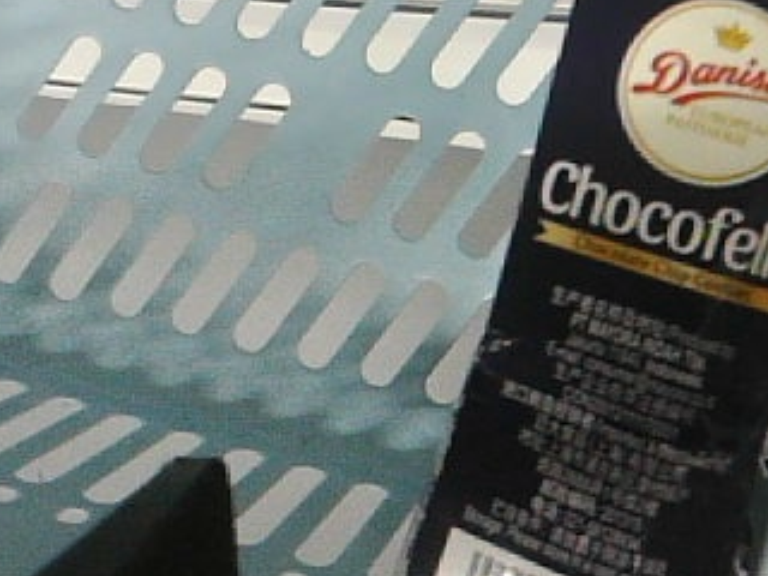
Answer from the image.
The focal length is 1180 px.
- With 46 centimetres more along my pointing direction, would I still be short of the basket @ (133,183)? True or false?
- false
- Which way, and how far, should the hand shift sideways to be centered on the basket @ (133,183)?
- 10.7 centimetres to the left
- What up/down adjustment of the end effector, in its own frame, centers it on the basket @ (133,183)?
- 3.0 centimetres down
